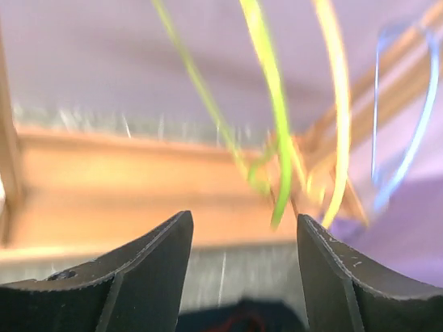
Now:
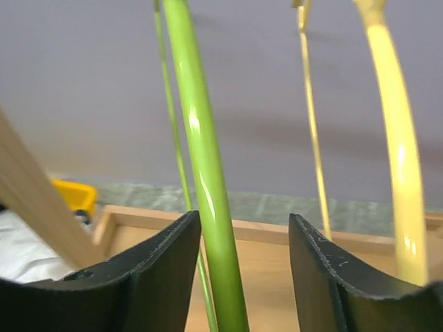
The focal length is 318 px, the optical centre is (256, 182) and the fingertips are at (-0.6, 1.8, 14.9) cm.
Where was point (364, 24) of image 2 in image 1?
[314, 0]
